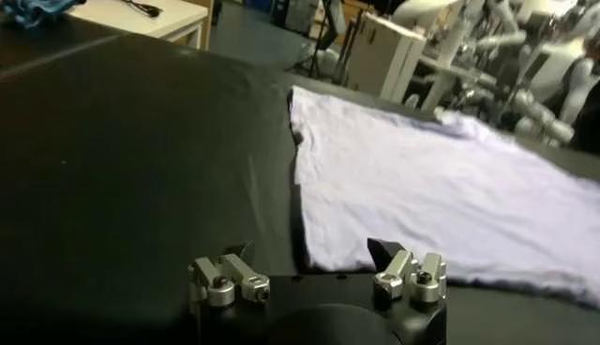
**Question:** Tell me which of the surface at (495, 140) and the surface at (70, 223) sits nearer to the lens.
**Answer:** surface at (70, 223)

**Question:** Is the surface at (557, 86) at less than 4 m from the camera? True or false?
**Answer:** True.

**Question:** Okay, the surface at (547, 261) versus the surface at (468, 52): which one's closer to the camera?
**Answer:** surface at (547, 261)

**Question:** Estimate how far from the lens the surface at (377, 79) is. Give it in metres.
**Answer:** 1.46

